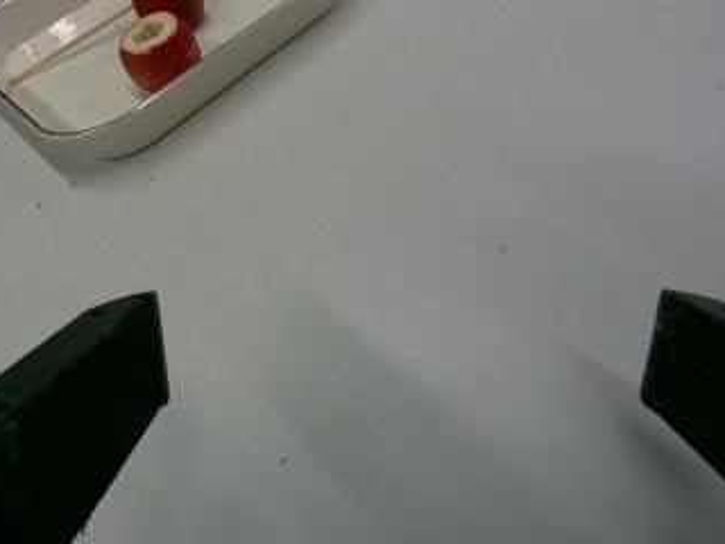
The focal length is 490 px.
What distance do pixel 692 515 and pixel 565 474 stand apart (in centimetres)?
2.3

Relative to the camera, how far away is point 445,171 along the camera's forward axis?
153 mm

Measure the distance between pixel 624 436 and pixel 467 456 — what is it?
0.106 feet

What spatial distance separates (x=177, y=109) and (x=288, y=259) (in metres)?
0.084

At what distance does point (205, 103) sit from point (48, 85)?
90 mm

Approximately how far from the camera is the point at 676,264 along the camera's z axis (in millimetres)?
122

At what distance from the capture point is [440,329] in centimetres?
12.4

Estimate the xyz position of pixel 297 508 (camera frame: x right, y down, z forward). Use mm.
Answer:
(-14, 51, 106)

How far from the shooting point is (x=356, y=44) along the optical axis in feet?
0.654

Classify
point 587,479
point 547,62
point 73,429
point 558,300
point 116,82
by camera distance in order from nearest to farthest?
1. point 73,429
2. point 587,479
3. point 558,300
4. point 547,62
5. point 116,82

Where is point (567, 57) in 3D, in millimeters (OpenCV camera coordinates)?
(71, -75, 171)

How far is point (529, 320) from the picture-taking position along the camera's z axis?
121 millimetres

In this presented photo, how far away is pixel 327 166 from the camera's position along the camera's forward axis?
0.163 metres

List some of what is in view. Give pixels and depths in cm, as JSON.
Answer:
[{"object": "cored red fruit", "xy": [159, 48], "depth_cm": 18.4}, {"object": "tray", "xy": [121, 134], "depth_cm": 17.3}]

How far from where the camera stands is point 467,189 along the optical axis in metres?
0.147

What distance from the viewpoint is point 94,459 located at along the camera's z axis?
68 mm

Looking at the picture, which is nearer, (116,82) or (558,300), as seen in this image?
(558,300)

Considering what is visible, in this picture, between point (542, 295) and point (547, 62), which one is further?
point (547, 62)
